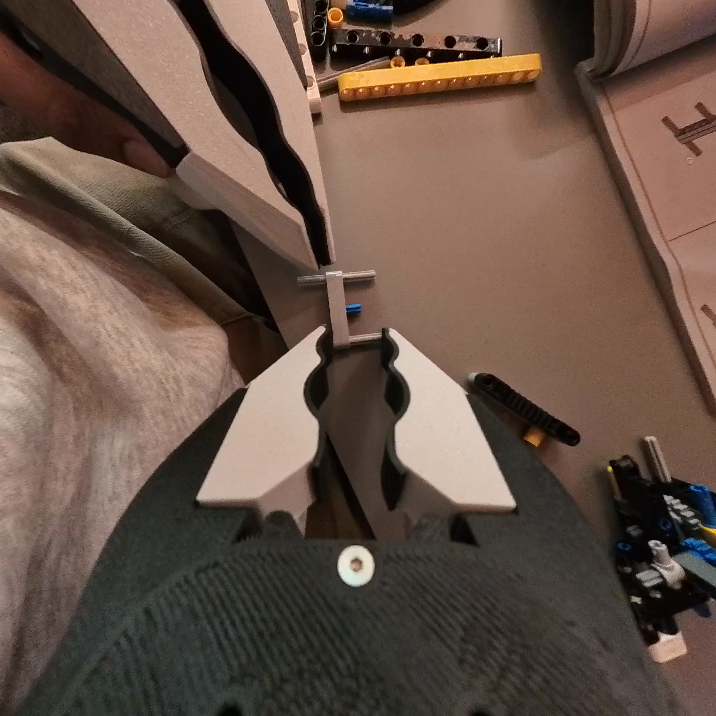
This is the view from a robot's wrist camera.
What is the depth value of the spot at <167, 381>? roughly 0.105m
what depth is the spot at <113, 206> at roughly 0.205m
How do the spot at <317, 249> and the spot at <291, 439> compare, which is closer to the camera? the spot at <291, 439>
